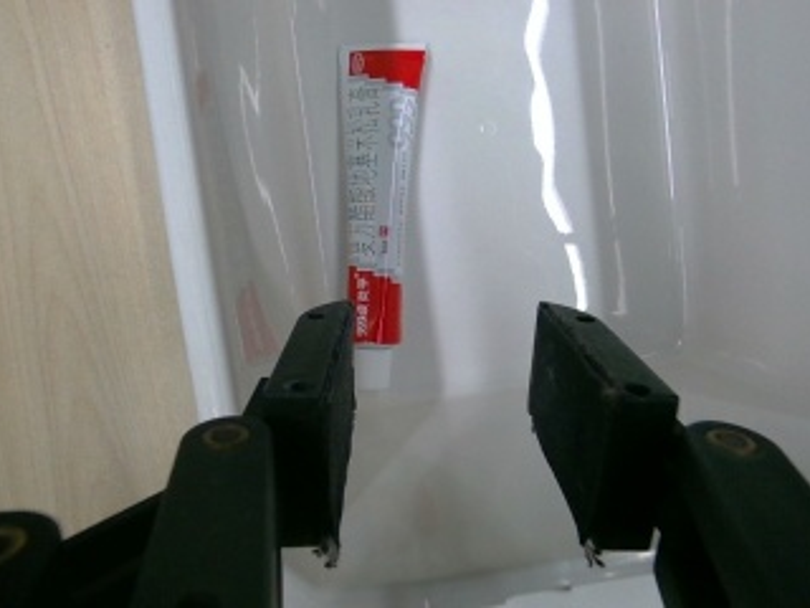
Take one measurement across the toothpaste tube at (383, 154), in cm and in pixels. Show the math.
Physical size ≈ 11.9 cm
Edges: (383, 46), (383, 345)
Apparent size = 345 - 46 = 299 px
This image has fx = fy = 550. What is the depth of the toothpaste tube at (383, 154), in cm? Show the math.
Depth = focal length * physical size / apparent size = 550 * 11.9 / 299 = 21.9 cm
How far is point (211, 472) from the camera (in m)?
0.062
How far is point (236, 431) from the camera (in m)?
0.070
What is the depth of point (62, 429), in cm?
23.1
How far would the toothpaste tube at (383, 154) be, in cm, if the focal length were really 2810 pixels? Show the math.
Depth = focal length * physical size / apparent size = 2810 * 11.9 / 299 = 111.8 cm
